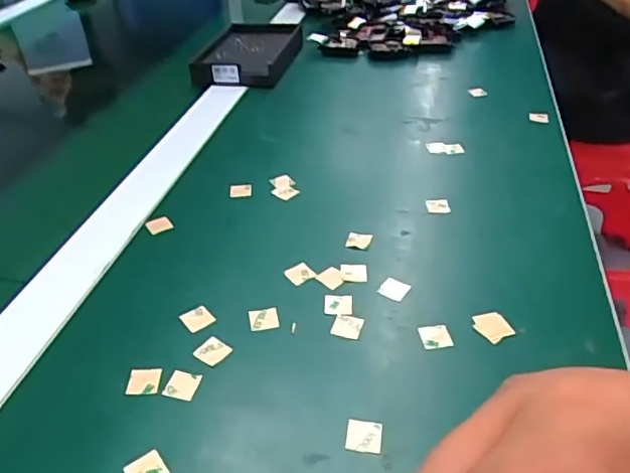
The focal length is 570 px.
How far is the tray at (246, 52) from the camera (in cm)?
63.7
